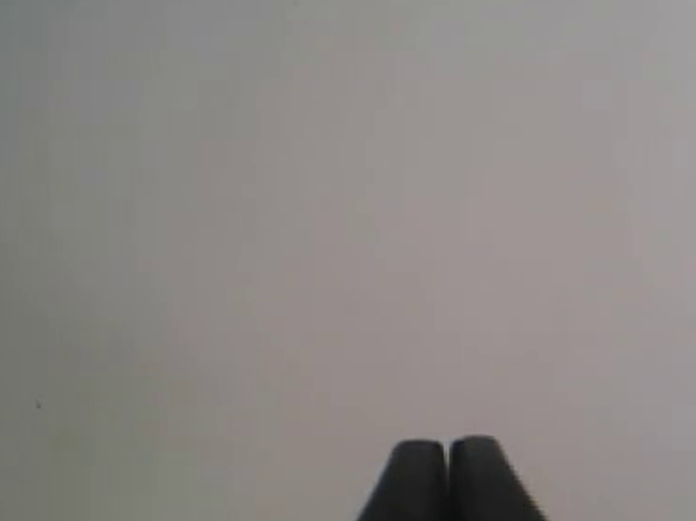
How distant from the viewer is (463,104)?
61.9cm

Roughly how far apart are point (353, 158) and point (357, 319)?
113 millimetres

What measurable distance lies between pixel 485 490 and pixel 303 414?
1.836ft

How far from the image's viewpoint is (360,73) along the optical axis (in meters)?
0.621

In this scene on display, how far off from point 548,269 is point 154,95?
0.294m

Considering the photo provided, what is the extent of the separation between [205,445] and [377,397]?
12.5 centimetres

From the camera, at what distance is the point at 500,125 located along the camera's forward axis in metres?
0.619

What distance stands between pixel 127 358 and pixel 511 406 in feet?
0.887

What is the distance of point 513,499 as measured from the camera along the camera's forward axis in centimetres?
9.7

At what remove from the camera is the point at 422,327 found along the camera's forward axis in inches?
25.21

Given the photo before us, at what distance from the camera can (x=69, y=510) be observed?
660 mm

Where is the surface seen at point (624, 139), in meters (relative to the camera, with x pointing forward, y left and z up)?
(0.615, -0.190, 0.083)

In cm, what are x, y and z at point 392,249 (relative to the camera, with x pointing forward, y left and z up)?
(63.5, -3.1, 0.8)

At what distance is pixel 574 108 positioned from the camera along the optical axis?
2.015ft

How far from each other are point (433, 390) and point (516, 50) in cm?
24.3

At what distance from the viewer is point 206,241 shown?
642 millimetres

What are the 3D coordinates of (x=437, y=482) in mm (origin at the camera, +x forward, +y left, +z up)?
(102, -10, -25)

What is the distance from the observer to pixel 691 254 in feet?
2.040
